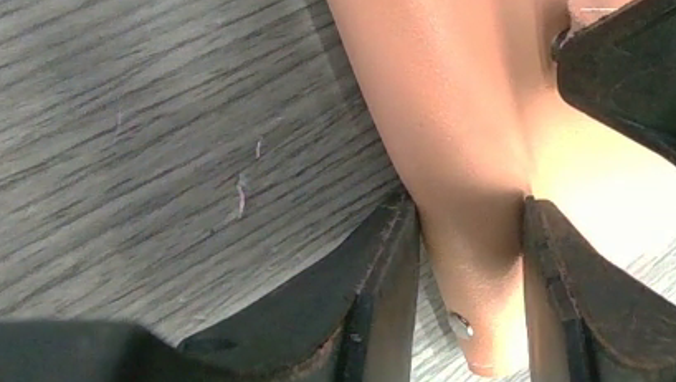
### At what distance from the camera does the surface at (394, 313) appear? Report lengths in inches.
4.3

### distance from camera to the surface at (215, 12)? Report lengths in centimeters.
12.7

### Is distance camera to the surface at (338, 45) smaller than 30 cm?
Yes.

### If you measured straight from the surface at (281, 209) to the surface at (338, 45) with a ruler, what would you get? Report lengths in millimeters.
33

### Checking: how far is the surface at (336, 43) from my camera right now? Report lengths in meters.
0.137

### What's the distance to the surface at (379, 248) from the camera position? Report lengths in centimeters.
11.3

